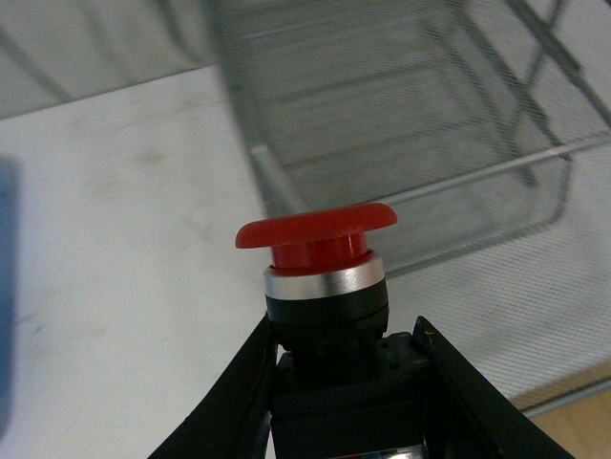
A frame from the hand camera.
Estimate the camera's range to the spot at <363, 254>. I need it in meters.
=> 0.085 m
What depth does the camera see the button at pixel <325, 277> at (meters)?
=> 0.078 m
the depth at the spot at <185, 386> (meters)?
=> 0.326 m
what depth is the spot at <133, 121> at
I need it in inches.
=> 17.7 in
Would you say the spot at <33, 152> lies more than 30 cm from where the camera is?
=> yes
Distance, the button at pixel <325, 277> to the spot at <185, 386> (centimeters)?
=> 29.5 cm
